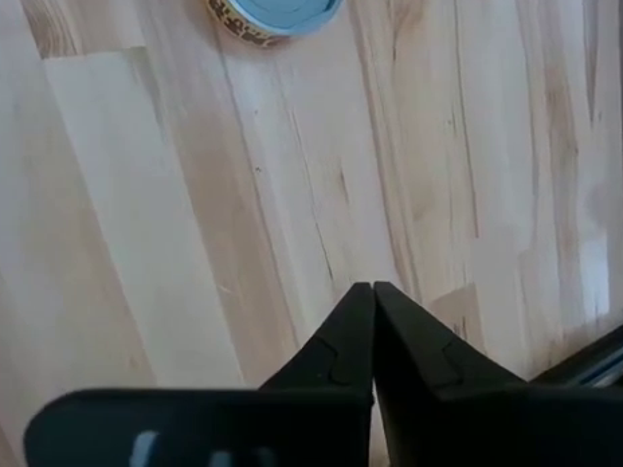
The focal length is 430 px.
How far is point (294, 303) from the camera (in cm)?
26.0
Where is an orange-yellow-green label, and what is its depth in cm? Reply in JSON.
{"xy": [241, 28], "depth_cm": 20.9}
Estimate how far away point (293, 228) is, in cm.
25.3
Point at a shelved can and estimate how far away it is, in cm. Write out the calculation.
Location: (267, 12)
Endpoints: (212, 15), (333, 15)
Size in pixels = 333 - 212 = 121 px
Physical size ≈ 6.0 cm
Depth = focal length × physical size / size in pixels = 430 × 6.0 / 121 = 21.3 cm
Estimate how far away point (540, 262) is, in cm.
34.8
